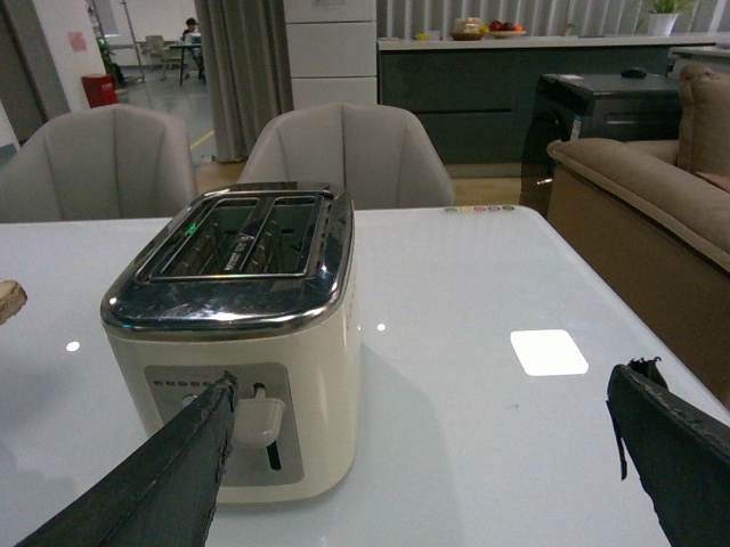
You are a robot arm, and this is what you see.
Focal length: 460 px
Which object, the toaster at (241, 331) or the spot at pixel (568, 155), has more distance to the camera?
spot at pixel (568, 155)

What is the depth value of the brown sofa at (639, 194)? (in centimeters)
121.2

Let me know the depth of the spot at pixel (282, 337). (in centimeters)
24.9

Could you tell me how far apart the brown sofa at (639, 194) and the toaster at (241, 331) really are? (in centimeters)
128.3

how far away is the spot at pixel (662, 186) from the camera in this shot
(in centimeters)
116.0

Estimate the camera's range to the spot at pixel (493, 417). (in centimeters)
43.1

